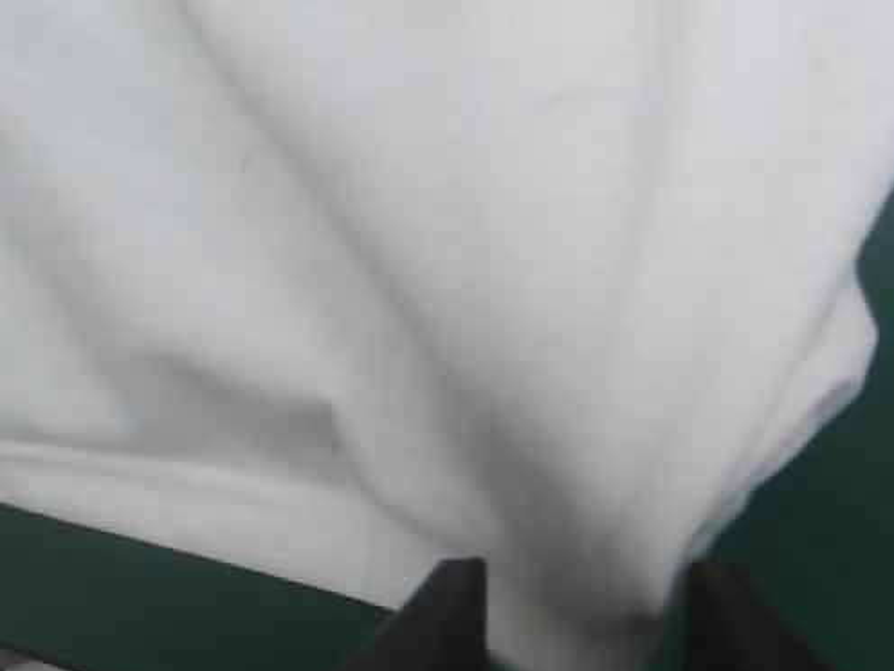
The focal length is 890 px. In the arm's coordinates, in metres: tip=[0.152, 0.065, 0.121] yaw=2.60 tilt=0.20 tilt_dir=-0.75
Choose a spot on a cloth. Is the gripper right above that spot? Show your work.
Cloth: at (337, 284)
Going straight down, the gripper lands at: (629, 492)
Gap right in the image ≈ -0.052 m
Gap up in the image ≈ 0.036 m
Image right, in the arm's axes = (cos(yaw), sin(yaw)) = (cos(2.60), sin(2.60)) = (-0.857, 0.516)
Image up, in the arm's axes = (-sin(yaw), cos(yaw)) = (-0.516, -0.857)
Move = gap right × image right + gap up × image up = -0.052 × (-0.857, 0.516) + 0.036 × (-0.516, -0.857) = (0.026, -0.058) m
Goal = tip + move = (0.152, 0.065) + (0.026, -0.058) = (0.178, 0.007) m
Length of the move = √(0.026² + (-0.058)²) = 0.064 m
Lined up (within 0.02 m)? 0.064 ≥ 0.02, so no
